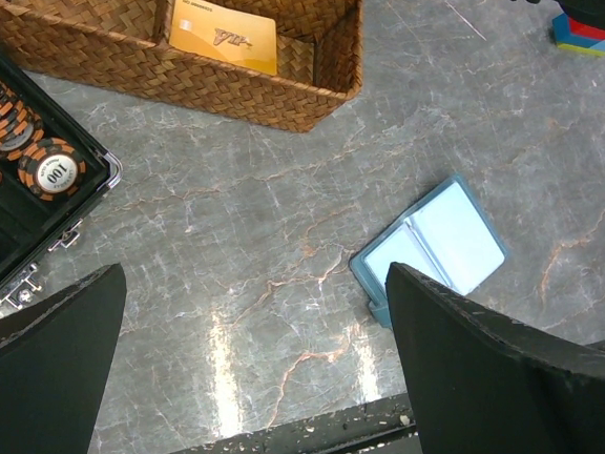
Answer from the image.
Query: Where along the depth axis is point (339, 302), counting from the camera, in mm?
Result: approx. 403 mm
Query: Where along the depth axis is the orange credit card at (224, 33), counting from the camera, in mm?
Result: approx. 366 mm
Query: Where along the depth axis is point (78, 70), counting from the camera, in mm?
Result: approx. 311 mm
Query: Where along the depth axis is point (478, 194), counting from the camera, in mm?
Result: approx. 505 mm
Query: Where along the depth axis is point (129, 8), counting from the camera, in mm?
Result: approx. 356 mm
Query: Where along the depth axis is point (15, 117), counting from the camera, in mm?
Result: approx. 268 mm
